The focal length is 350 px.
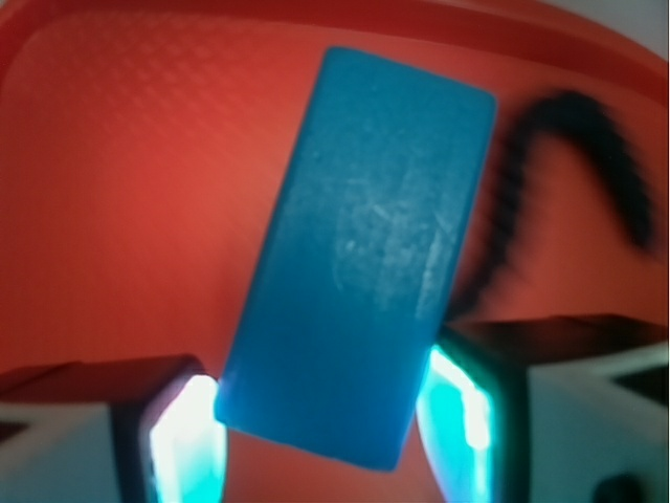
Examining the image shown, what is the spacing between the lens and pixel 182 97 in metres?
0.133

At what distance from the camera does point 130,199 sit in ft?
0.439

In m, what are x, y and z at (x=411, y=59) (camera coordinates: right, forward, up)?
(0.037, 0.134, 0.079)

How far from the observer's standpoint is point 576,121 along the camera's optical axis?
0.136 m

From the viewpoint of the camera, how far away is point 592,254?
5.51 inches

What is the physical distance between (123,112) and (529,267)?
0.176 m

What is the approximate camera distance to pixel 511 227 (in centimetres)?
13.8

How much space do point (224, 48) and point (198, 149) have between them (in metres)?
0.041

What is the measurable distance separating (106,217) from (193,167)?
0.040 meters

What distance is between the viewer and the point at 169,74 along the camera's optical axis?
0.433 feet

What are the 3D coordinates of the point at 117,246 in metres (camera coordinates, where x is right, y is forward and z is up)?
(-0.080, 0.134, 0.004)

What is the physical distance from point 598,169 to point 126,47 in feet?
0.663

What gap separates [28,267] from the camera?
133 millimetres

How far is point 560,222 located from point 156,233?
165 millimetres

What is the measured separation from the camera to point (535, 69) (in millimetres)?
135

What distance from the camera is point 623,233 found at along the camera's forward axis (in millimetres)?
140

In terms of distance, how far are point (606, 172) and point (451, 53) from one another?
84 mm

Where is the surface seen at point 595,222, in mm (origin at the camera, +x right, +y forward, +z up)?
(118, 139, 14)
